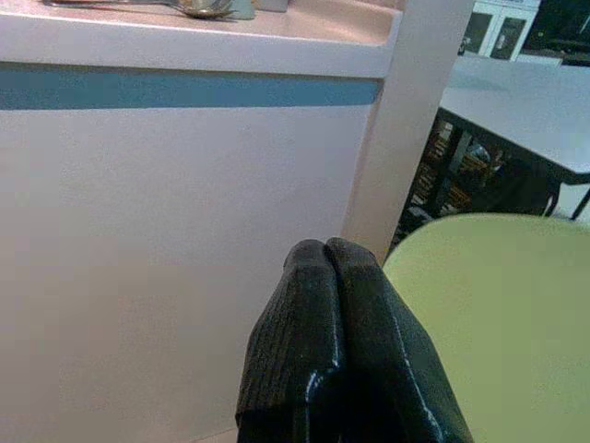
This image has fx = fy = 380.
What's the depth of the point at column 130, row 233 in this frame (inches)? Just the number. 17.8
Estimate how far the point at column 510, row 137 lies from the point at column 130, row 233 in the physical scene. I need it in inches. Just the number. 20.2
From the camera's point of view, is the point at column 17, row 190 more than 8 inches away? Write 1 for yes and 0 for no. 1
If I'm looking through this camera, how far away is the point at column 407, row 314 (inches)? Just the number. 2.7
Is it more than 7.9 inches from the camera to the point at column 372, row 39? Write 1 for yes and 0 for no. 1
